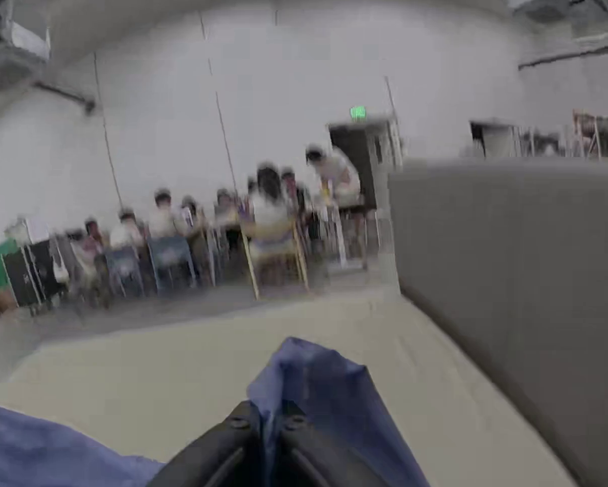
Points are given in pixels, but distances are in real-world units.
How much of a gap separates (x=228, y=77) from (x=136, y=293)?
4.52 meters

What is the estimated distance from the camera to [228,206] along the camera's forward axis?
14.010 feet

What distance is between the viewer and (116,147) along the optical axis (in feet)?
16.65

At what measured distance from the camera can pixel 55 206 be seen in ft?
16.46

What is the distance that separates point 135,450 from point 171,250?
2.66 meters

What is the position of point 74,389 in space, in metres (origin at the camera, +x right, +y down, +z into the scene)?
(-0.842, 0.517, 0.724)

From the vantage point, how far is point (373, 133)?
6.36 metres

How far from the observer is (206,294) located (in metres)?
3.19

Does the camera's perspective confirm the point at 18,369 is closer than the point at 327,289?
Yes

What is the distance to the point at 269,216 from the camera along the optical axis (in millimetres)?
2679

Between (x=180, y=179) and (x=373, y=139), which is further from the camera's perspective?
(x=373, y=139)

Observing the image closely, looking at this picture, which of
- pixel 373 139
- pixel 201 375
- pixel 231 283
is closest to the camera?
pixel 201 375

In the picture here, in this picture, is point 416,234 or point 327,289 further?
point 327,289

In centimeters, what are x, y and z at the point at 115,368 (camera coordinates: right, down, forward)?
(-72.2, 46.6, 86.8)

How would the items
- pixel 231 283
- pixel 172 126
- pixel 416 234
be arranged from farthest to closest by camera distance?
1. pixel 172 126
2. pixel 231 283
3. pixel 416 234

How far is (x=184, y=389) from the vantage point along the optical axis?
0.73 metres

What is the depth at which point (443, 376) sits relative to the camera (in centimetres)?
63.4

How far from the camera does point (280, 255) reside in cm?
285.5

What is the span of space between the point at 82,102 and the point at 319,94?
4835 millimetres

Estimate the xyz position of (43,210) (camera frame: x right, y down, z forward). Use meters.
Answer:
(-6.165, -1.070, 4.962)

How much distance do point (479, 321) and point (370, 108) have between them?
19.808 ft

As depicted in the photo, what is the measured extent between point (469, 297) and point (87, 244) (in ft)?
15.30

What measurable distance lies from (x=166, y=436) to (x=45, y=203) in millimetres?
7420
